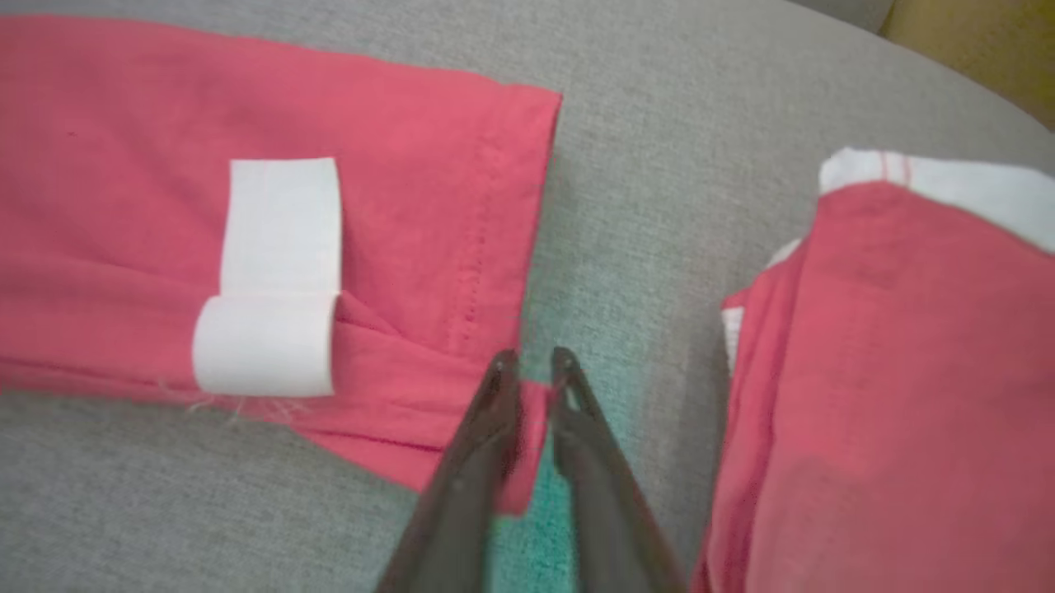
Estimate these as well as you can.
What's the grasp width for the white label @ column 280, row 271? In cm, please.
The estimated width of the white label @ column 280, row 271 is 3.1 cm.

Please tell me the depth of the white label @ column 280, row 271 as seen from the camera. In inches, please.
Looking through the camera, the white label @ column 280, row 271 is about 4.1 in away.

